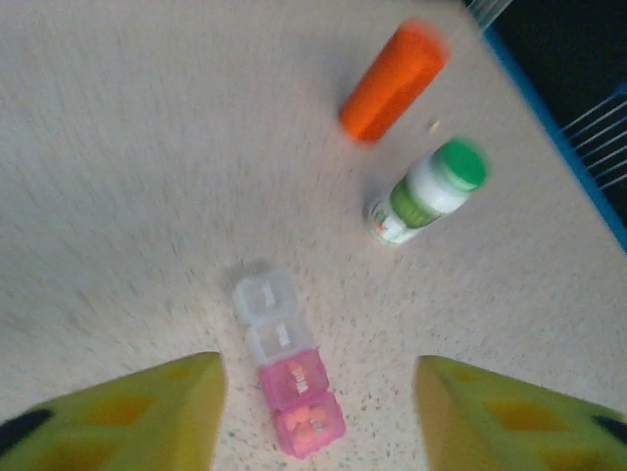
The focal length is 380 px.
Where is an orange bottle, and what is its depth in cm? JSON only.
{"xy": [414, 54], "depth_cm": 30.3}
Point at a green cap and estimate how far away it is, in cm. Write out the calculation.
Location: (460, 161)
Edges: (444, 145), (482, 184)
Size in pixels = √((482 − 444)² + (184 − 145)²) = 54 px
Physical size ≈ 3.9 cm
Distance = focal length × physical size / size in pixels = 380 × 3.9 / 54 = 27.4 cm
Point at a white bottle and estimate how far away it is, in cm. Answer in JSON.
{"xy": [438, 183], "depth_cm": 27.5}
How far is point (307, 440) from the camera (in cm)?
23.3
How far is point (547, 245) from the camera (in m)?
0.456
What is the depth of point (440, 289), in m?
0.354
